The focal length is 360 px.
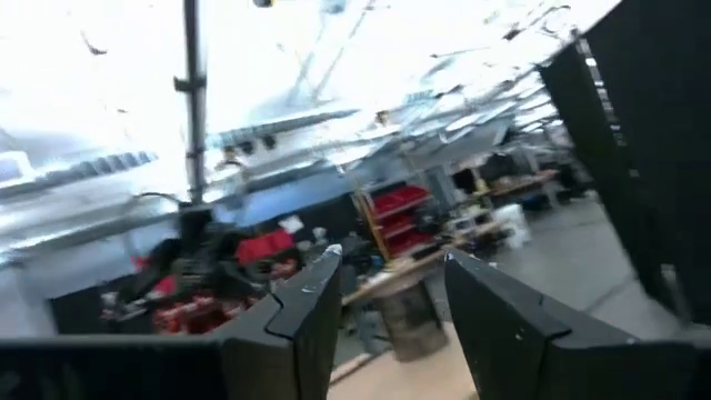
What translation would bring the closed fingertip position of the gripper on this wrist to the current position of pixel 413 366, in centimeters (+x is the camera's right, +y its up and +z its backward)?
(5.8, -18.0, -32.1)

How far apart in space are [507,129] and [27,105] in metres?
5.601

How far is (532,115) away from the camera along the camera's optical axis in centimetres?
534.8

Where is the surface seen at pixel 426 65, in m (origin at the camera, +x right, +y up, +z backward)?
(0.834, 1.654, -4.323)

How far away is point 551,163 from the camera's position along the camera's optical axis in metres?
5.370

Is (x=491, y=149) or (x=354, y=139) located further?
(x=491, y=149)

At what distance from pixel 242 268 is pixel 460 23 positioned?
13.555ft

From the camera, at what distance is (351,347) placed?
337.1 cm

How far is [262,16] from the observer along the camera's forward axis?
119.64 inches

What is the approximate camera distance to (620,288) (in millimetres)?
2695

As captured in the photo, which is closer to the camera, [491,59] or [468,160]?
[491,59]

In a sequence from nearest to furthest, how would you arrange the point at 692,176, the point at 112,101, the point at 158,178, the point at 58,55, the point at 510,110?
the point at 692,176 < the point at 58,55 < the point at 112,101 < the point at 158,178 < the point at 510,110

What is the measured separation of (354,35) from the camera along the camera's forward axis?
356.5cm

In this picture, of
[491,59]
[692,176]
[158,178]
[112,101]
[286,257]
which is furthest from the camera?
[491,59]

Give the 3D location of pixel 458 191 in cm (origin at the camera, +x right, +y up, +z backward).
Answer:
(148.7, 14.7, -526.8)

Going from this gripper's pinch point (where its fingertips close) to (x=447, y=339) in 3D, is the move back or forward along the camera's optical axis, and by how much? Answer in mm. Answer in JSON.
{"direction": "forward", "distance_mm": 353}

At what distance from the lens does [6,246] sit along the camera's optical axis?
3749mm

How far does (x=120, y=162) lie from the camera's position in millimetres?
3675

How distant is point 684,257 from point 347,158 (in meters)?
3.804

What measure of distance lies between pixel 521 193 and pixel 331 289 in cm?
600.6

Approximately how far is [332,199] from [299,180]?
0.533 m

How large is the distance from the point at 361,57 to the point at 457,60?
1.311 m

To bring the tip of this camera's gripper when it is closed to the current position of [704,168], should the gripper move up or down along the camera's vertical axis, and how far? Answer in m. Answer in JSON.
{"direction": "up", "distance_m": 0.164}

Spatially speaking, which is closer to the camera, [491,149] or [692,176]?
[692,176]

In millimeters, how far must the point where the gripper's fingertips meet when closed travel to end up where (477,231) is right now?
3069

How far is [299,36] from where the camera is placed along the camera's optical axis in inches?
132.17

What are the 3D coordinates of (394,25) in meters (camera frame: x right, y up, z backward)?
(0.385, 1.798, -3.629)
